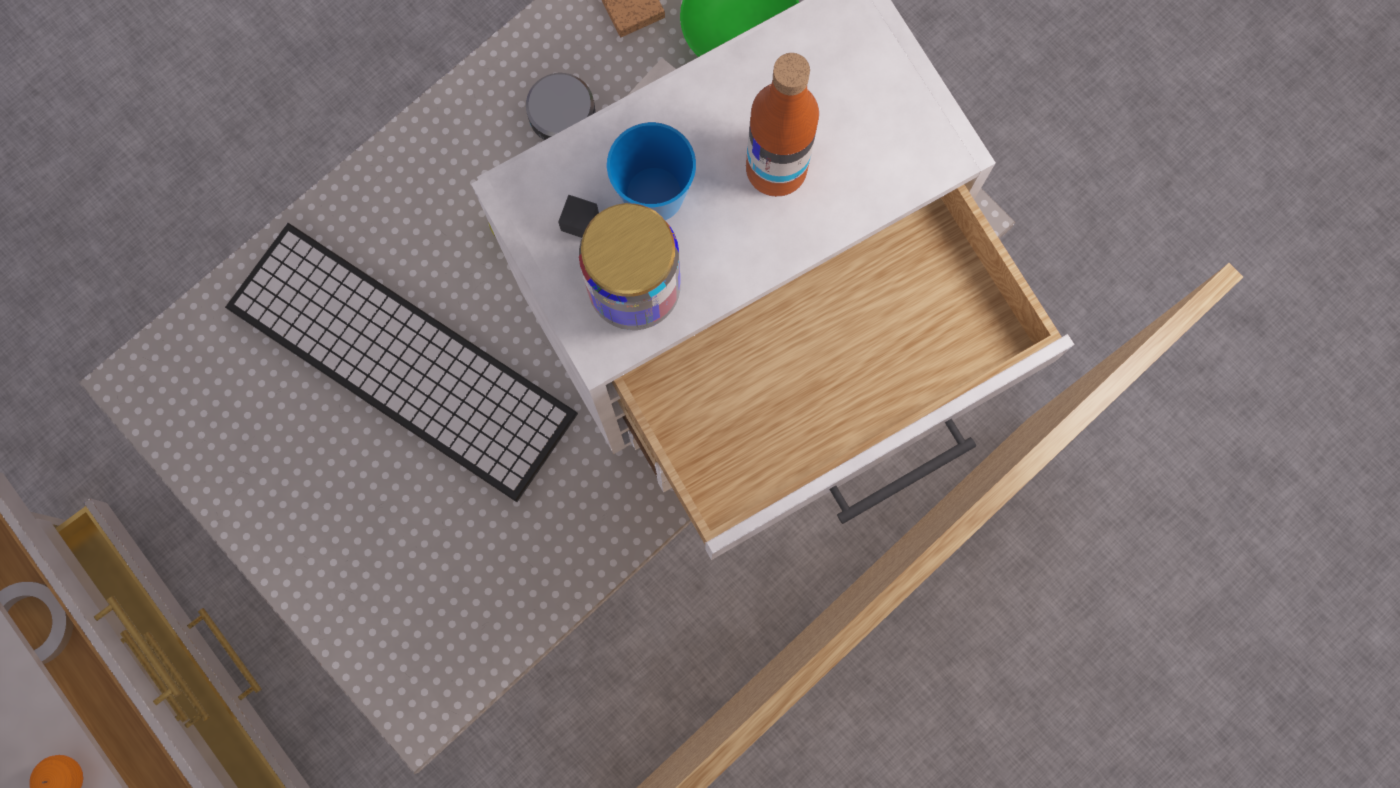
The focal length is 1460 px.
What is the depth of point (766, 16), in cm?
186.5
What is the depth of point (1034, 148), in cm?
248.1
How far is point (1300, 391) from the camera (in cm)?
240.2
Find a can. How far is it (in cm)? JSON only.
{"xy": [558, 103], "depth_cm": 181.0}
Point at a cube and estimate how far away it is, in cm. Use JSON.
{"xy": [577, 215], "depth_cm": 136.8}
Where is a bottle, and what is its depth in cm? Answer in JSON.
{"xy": [782, 129], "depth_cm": 124.8}
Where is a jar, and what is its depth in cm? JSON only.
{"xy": [631, 266], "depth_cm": 125.4}
